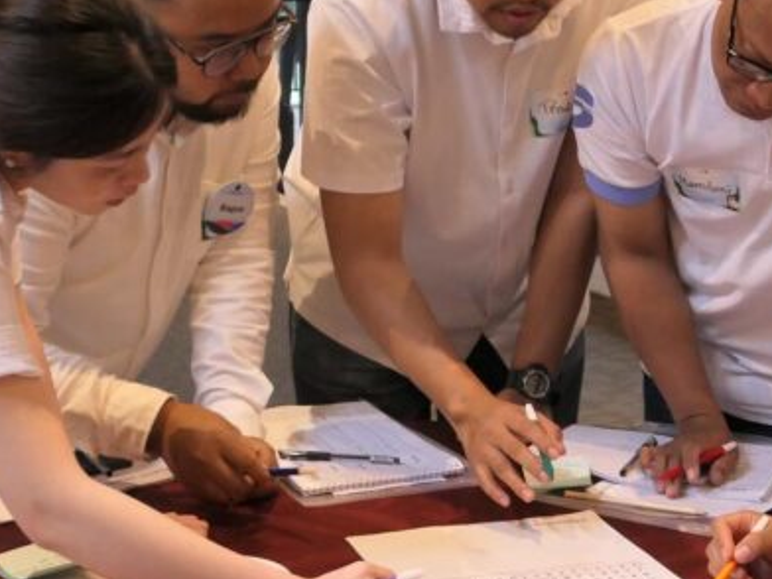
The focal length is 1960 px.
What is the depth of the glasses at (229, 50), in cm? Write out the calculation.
Opposite edges: (173, 53), (294, 15)
Physical span across the view ≈ 14.4 cm
Span in pixels = √((294 − 173)² + (53 − 15)²) = 127 px
Distance = focal length × physical span / span in pixels = 1960 × 14.4 / 127 = 222.2 cm
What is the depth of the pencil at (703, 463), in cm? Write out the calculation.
Opposite edges: (663, 479), (734, 443)
Physical span across the view ≈ 9.5 cm
Span in pixels = √((734 − 663)² + (479 − 443)²) = 80 px
Distance = focal length × physical span / span in pixels = 1960 × 9.5 / 80 = 232.8 cm
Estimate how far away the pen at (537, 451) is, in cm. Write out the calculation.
Opposite edges: (533, 403), (544, 480)
Physical span across the view ≈ 9.1 cm
Span in pixels = √((544 − 533)² + (480 − 403)²) = 78 px
Distance = focal length × physical span / span in pixels = 1960 × 9.1 / 78 = 228.7 cm
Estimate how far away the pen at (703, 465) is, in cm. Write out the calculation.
Opposite edges: (664, 481), (735, 443)
Physical span across the view ≈ 9.6 cm
Span in pixels = √((735 − 664)² + (481 − 443)²) = 81 px
Distance = focal length × physical span / span in pixels = 1960 × 9.6 / 81 = 232.3 cm
